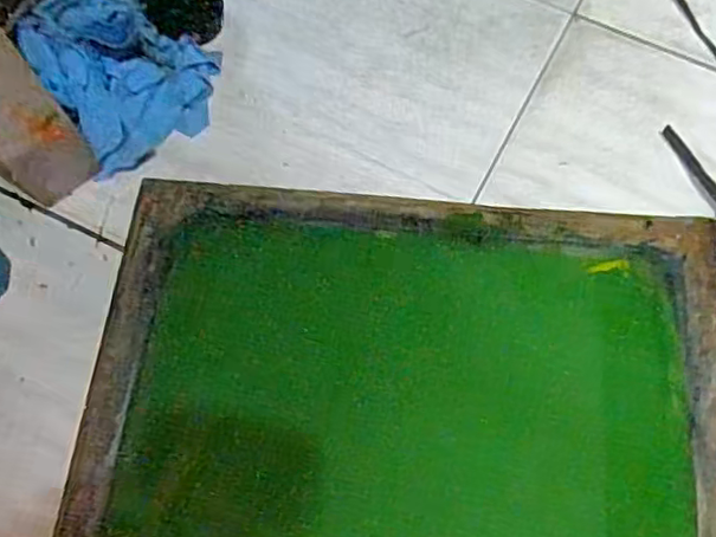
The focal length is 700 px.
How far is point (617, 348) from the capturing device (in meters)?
0.501

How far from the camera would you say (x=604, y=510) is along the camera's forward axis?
0.459 metres

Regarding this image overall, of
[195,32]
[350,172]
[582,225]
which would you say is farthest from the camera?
[195,32]

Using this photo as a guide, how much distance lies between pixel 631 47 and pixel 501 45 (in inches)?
4.73

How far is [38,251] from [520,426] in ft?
1.413

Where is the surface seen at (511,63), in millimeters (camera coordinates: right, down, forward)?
(145, -186, 663)

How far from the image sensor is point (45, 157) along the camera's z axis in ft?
1.922

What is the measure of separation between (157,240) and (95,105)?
5.50 inches

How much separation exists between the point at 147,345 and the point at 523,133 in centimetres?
36.6

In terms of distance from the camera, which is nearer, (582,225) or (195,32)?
(582,225)

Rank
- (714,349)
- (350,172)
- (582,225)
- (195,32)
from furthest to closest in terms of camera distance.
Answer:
(195,32), (350,172), (582,225), (714,349)

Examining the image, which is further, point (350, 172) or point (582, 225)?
point (350, 172)

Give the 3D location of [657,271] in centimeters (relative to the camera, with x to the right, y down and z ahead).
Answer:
(23.0, 0.3, 52.0)

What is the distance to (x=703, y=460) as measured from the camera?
45.3 centimetres

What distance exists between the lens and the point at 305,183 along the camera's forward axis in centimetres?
60.6

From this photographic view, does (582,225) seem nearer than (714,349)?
No

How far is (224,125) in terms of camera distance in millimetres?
639

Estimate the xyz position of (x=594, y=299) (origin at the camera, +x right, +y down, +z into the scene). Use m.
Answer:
(0.181, 0.025, 0.518)

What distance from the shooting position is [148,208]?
1.857 ft

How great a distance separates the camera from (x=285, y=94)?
0.648 m

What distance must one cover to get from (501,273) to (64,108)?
367mm

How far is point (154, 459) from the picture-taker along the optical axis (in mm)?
482

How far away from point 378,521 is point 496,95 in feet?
1.283
